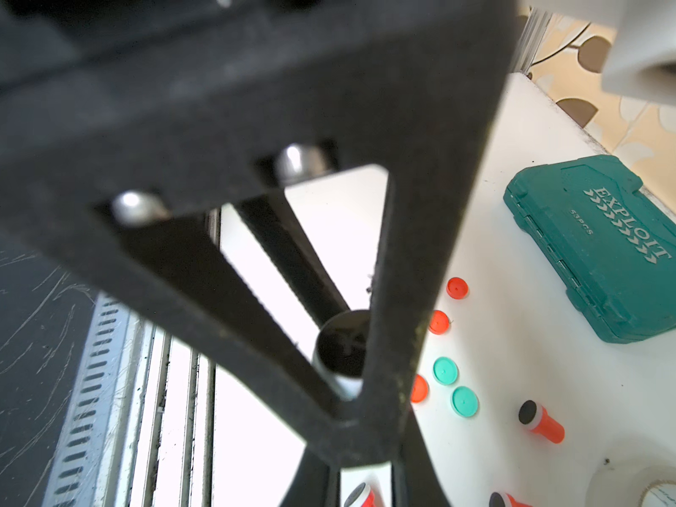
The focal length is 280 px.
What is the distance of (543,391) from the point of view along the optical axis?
0.28 m

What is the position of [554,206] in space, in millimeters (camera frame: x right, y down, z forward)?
(288, -58, 349)

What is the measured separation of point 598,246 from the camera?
31.3 centimetres

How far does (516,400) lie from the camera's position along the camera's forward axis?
28.2cm

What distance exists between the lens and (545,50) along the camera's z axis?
0.63 metres

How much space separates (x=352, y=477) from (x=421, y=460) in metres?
0.24

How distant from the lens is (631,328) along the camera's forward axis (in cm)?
27.2

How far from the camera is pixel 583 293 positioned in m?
0.31

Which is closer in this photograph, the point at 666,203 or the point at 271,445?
the point at 271,445

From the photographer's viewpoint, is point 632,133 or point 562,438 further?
point 632,133

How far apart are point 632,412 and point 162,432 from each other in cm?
47.3

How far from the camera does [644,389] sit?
10.95 inches

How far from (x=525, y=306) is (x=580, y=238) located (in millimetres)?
102

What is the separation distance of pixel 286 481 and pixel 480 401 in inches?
7.90

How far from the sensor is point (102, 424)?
0.983 feet

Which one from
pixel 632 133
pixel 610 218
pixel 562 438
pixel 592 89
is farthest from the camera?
pixel 592 89

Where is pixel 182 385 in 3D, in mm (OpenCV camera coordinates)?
(-159, 128, 316)

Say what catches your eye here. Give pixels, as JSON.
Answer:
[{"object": "stamp", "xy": [344, 352]}]
